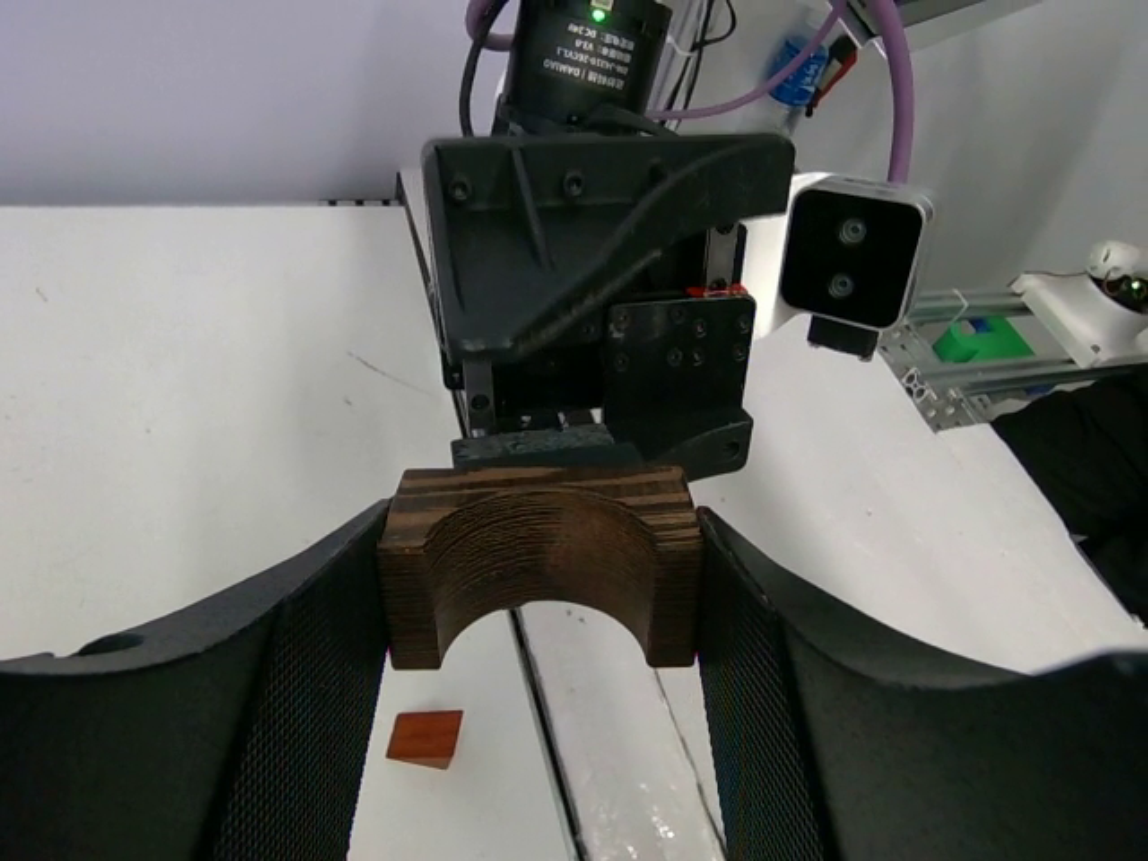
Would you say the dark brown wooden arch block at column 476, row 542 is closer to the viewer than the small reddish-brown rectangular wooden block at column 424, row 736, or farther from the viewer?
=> Closer.
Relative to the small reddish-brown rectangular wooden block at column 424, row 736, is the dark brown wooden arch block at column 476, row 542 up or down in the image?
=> Up.
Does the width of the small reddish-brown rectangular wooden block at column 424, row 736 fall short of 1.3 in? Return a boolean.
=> False
